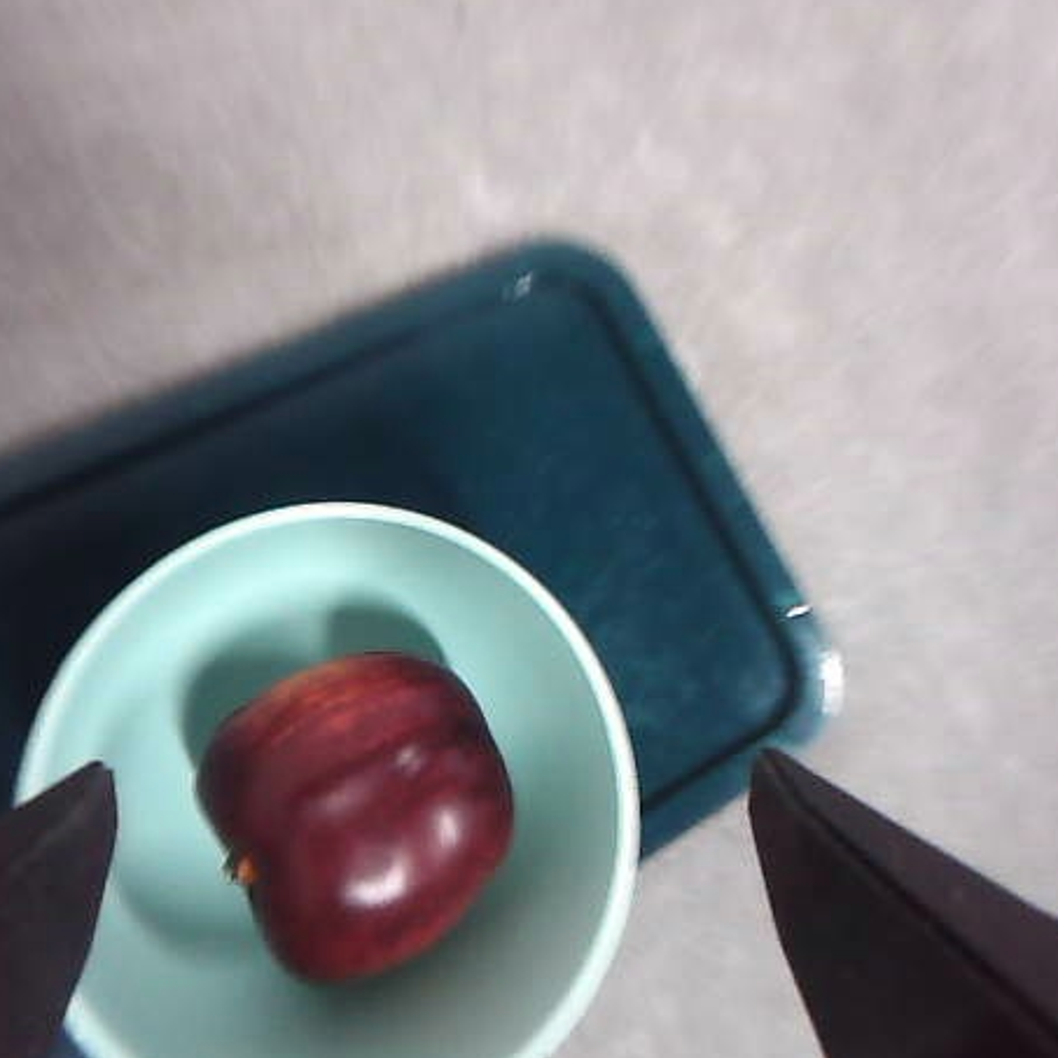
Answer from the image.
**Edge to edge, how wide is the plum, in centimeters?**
6.0 cm

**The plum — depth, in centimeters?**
21.0 cm

